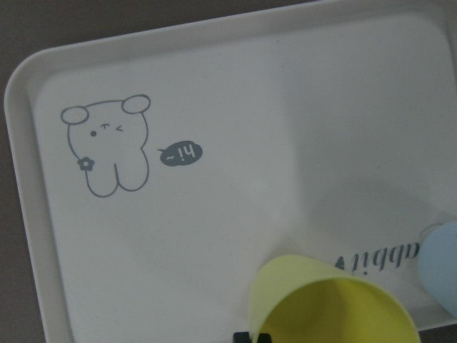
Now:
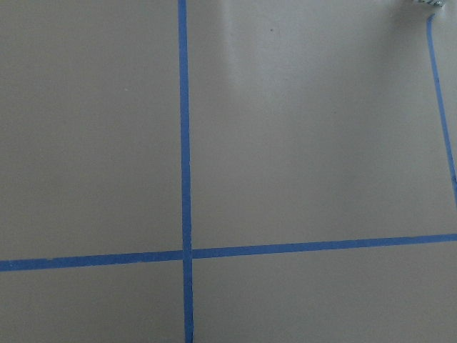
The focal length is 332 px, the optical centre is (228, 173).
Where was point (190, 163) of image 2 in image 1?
out of view
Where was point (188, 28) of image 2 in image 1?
out of view
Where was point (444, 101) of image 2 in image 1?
out of view
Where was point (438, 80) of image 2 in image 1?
out of view
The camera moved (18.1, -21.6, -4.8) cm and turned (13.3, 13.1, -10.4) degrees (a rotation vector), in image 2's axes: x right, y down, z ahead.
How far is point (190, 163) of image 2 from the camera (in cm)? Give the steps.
Match in image 1: out of view, so can't triangulate
Estimated depth ≈ 37.8 cm
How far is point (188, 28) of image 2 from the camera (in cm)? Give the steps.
Match in image 1: out of view, so can't triangulate
Estimated depth ≈ 40.8 cm
